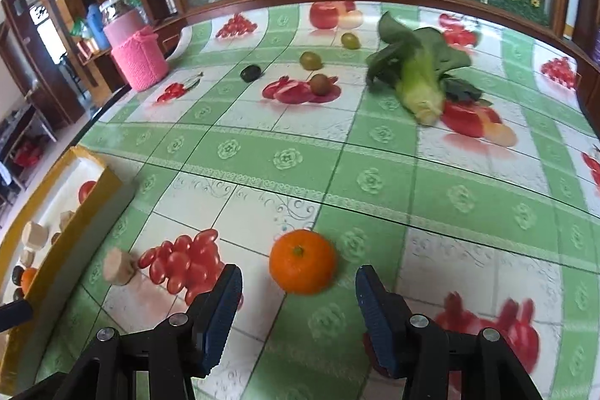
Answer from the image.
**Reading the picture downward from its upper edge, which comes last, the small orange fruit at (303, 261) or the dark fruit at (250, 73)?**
the small orange fruit

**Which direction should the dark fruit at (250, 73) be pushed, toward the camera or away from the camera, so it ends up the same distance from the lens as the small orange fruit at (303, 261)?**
toward the camera

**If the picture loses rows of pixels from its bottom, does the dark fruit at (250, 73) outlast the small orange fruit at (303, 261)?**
yes

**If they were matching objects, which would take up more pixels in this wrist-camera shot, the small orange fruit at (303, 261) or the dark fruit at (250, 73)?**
the small orange fruit

